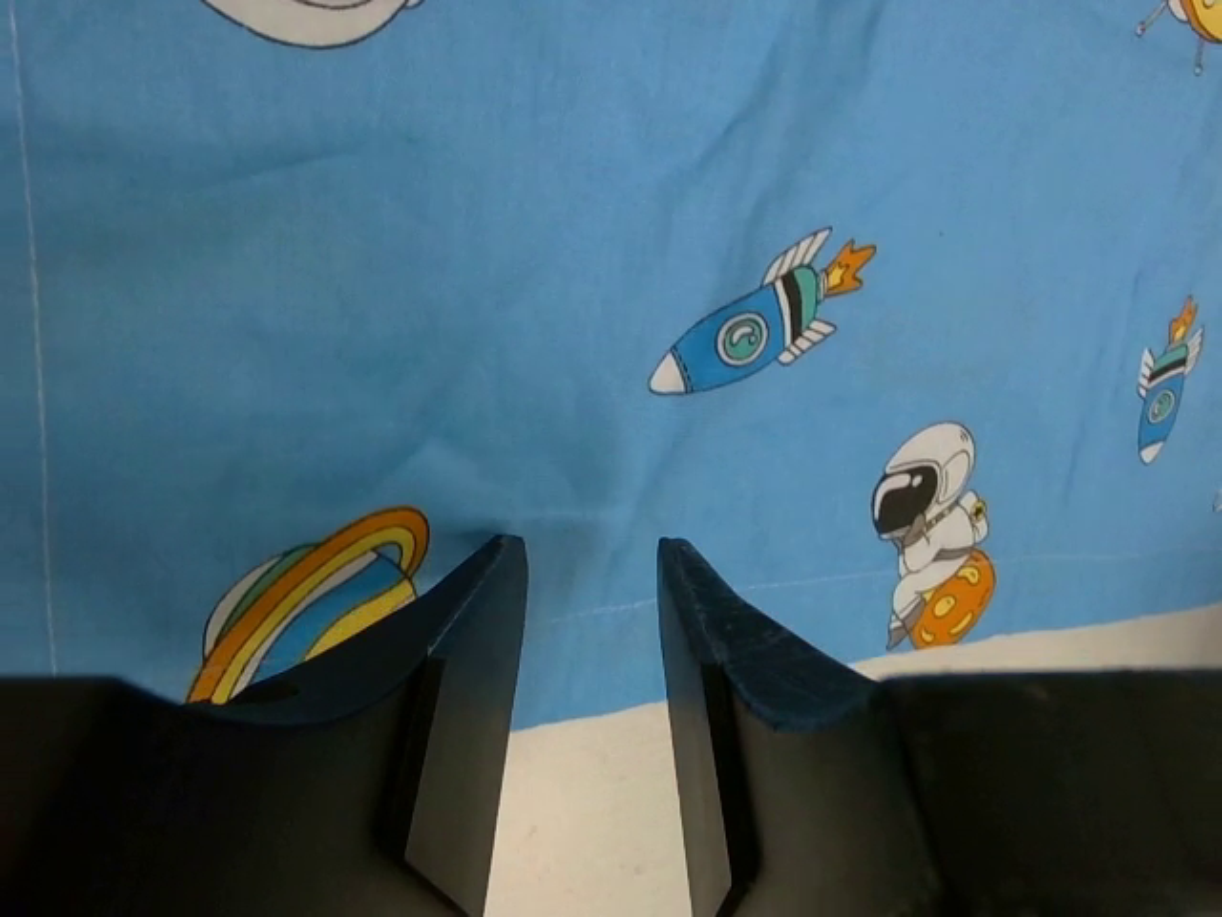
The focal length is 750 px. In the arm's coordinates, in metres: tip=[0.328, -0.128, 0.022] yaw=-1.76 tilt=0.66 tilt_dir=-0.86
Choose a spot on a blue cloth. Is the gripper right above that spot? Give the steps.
Blue cloth: at (392, 268)
Spot straight below the gripper: (566, 528)
Gap right in the image ≈ -0.030 m
Gap up in the image ≈ 0.056 m
Image right, in the arm's axes = (cos(yaw), sin(yaw)) = (cos(-1.76), sin(-1.76)) = (-0.188, -0.982)
Image up, in the arm's axes = (-sin(yaw), cos(yaw)) = (0.982, -0.188)
Move = gap right × image right + gap up × image up = -0.030 × (-0.188, -0.982) + 0.056 × (0.982, -0.188) = (0.061, 0.019) m
Target = tip + move = (0.328, -0.128) + (0.061, 0.019) = (0.389, -0.109) m
Length of the move = √(0.061² + 0.019²) = 0.064 m
Lined up (within 0.02 m)? 0.064 ≥ 0.02, so no
